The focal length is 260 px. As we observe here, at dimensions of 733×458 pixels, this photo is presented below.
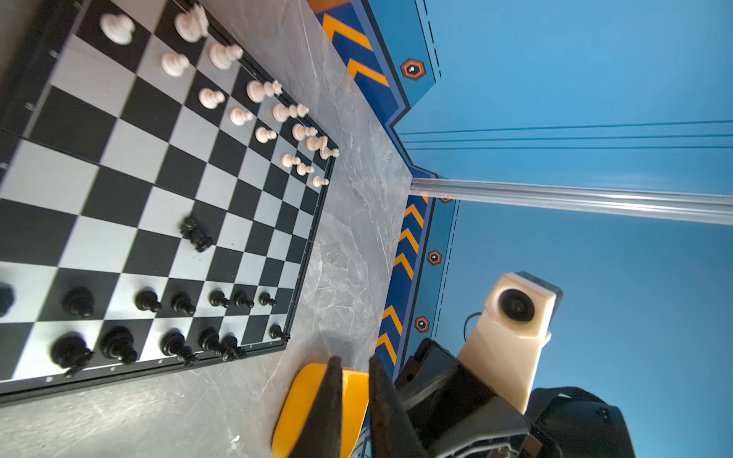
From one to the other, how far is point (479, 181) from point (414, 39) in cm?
50.8

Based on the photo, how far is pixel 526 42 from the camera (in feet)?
1.184

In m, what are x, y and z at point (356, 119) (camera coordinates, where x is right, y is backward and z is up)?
(-0.003, -0.517, 0.197)

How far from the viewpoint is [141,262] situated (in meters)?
0.221

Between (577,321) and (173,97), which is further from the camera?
(577,321)

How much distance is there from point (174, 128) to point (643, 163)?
2.641 ft

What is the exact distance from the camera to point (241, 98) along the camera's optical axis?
280 mm

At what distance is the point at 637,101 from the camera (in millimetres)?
400

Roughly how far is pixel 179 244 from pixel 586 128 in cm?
66.7

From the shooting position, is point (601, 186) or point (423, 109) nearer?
point (423, 109)

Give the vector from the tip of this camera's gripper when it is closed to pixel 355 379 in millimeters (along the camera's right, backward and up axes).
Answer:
(-3, -522, -296)

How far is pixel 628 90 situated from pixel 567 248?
1.354 ft

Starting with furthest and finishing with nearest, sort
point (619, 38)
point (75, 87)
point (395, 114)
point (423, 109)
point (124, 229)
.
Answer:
point (395, 114), point (423, 109), point (619, 38), point (124, 229), point (75, 87)

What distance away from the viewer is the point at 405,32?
395mm

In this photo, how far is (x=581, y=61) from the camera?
1.197ft

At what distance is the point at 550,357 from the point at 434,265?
35.4 cm

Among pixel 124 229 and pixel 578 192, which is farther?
pixel 578 192

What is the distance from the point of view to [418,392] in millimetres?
148

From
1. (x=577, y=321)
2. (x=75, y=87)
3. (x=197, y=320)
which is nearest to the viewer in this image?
(x=75, y=87)

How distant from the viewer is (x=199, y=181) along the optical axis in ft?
0.835

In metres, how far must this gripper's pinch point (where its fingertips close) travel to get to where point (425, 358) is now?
0.107

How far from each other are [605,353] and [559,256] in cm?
22.3

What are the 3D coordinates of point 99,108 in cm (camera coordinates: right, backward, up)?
(-18.8, -18.8, 7.9)

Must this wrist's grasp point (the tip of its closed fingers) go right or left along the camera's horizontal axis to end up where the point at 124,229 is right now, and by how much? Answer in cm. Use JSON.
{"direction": "left", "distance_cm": 18.8}

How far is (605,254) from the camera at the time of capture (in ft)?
2.115

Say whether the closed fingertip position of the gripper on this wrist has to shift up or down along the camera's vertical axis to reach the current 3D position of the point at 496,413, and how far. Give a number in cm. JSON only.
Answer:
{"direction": "down", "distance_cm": 5.2}

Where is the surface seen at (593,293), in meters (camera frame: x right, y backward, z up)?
(0.586, -0.637, -0.160)
